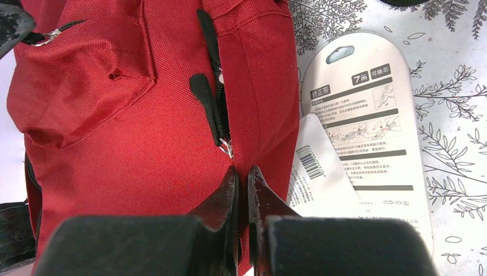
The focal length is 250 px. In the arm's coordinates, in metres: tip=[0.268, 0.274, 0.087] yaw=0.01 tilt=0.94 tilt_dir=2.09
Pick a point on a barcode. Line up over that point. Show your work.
Barcode: pixel (305, 153)
Going straight down, the gripper lands at: (290, 156)
Offset right in the image ~ 0.012 m
Offset up in the image ~ 0.004 m
Image right, in the arm's axes = (cos(yaw), sin(yaw)) = (cos(0.01), sin(0.01)) = (1.000, 0.010)
Image up, in the arm's axes = (-sin(yaw), cos(yaw)) = (-0.010, 1.000)
Move = offset right * image right + offset up * image up = 0.012 * (1.000, 0.010) + 0.004 * (-0.010, 1.000) = (0.012, 0.004) m
Goal = tip + move = (0.268, 0.274) + (0.012, 0.004) = (0.280, 0.278) m
Length of the move = sqrt(0.012**2 + 0.004**2) = 0.013 m
Lined up before the move (within 0.02 m)? 0.013 < 0.02, so yes
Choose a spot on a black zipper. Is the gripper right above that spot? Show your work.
Black zipper: pixel (213, 103)
Going straight down, the gripper lands at: (290, 156)
Offset right in the image ~ -0.011 m
Offset up in the image ~ 0.040 m
Image right, in the arm's axes = (cos(yaw), sin(yaw)) = (cos(0.01), sin(0.01)) = (1.000, 0.010)
Image up, in the arm's axes = (-sin(yaw), cos(yaw)) = (-0.010, 1.000)
Move = offset right * image right + offset up * image up = -0.011 * (1.000, 0.010) + 0.040 * (-0.010, 1.000) = (-0.011, 0.040) m
Goal = tip + move = (0.268, 0.274) + (-0.011, 0.040) = (0.257, 0.314) m
Length of the move = sqrt((-0.011)**2 + 0.040**2) = 0.041 m
Lined up (within 0.02 m)? 0.041 >= 0.02, so no
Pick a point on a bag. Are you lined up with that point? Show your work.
Bag: pixel (153, 95)
Going straight down, the gripper lands at: (290, 156)
Offset right in the image ~ -0.057 m
Offset up in the image ~ 0.048 m
Image right, in the arm's axes = (cos(yaw), sin(yaw)) = (cos(0.01), sin(0.01)) = (1.000, 0.010)
Image up, in the arm's axes = (-sin(yaw), cos(yaw)) = (-0.010, 1.000)
Move = offset right * image right + offset up * image up = -0.057 * (1.000, 0.010) + 0.048 * (-0.010, 1.000) = (-0.057, 0.047) m
Goal = tip + move = (0.268, 0.274) + (-0.057, 0.047) = (0.211, 0.321) m
Length of the move = sqrt((-0.057)**2 + 0.047**2) = 0.074 m
Lined up (within 0.02 m)? 0.074 >= 0.02, so no
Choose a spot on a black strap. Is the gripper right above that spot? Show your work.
Black strap: pixel (17, 241)
Going straight down, the gripper lands at: (290, 156)
Offset right in the image ~ -0.349 m
Offset up in the image ~ -0.131 m
Image right, in the arm's axes = (cos(yaw), sin(yaw)) = (cos(0.01), sin(0.01)) = (1.000, 0.010)
Image up, in the arm's axes = (-sin(yaw), cos(yaw)) = (-0.010, 1.000)
Move = offset right * image right + offset up * image up = -0.349 * (1.000, 0.010) + (-0.131) * (-0.010, 1.000) = (-0.348, -0.134) m
Goal = tip + move = (0.268, 0.274) + (-0.348, -0.134) = (-0.080, 0.140) m
Length of the move = sqrt((-0.348)**2 + (-0.134)**2) = 0.373 m
Lined up (within 0.02 m)? 0.373 >= 0.02, so no
